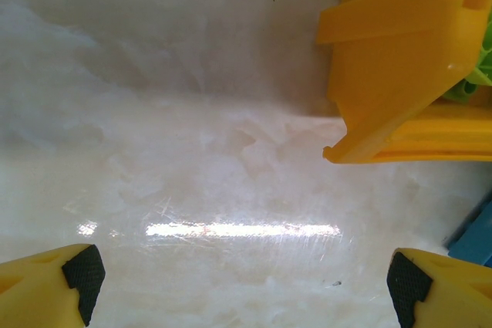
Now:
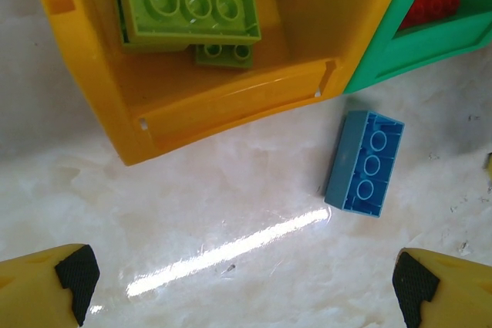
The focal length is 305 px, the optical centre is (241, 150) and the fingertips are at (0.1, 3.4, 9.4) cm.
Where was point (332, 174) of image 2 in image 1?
[467, 231]
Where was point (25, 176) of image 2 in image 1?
[207, 128]
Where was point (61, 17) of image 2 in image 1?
[471, 13]
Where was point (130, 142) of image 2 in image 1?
[364, 145]
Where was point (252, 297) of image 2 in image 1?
[340, 317]
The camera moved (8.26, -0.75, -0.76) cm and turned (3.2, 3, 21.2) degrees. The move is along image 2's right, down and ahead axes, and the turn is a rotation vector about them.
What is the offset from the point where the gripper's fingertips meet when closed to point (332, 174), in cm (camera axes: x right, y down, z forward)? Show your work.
Same point in image 1: (467, 231)
Lens distortion: small
Without the rotation = (467, 231) rotated by (-3.2, -3, -21.2) degrees = (462, 163)
Parallax in x = 462 − 332 = 130 px
Pixels from centre = 462 − 241 = 221 px
Depth = (focal length × move right − pixels from centre × move ahead) ÷ parallax = (305 × 8.26 − 221 × (-0.76)) ÷ 130 = (2519.3 − (-167.96)) ÷ 130 = 2687.26 ÷ 130 = 20.7 cm
Right of the camera = (x − centre x) × depth ÷ focal length = (332 − 241) × 20.7 ÷ 305 = 6.2 cm
Down from the camera = (y − centre y) × depth ÷ focal length = (174 − 150) × 20.7 ÷ 305 = 1.6 cm
From the fingertips = (right, down, depth) − fingertips = (6.2, 1.6, 20.7) − (0.1, 3.4, 9.4) = (6.1, -1.8, 11.3) cm
Between the fingers? no
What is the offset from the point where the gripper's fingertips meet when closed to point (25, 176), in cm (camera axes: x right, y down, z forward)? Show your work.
Same point in image 1: (207, 128)
Lens distortion: small
Without the rotation = (207, 128) rotated by (-3.2, -3, -21.2) degrees = (189, 161)
Parallax in x = 189 − 25 = 164 px
Pixels from centre = 189 − 241 = -52 px
Depth = (focal length × move right − pixels from centre × move ahead) ÷ parallax = (305 × 8.26 − (-52) × (-0.76)) ÷ 164 = (2519.3 − 39.52) ÷ 164 = 2479.78 ÷ 164 = 15.1 cm
Right of the camera ≈ -10.9 cm
Down from the camera ≈ 1.3 cm
From the fingertips = (right, down, depth) − fingertips = (-10.9, 1.3, 15.1) − (0.1, 3.4, 9.4) = (-11.0, -2.1, 5.7) cm
Between the fingers? no
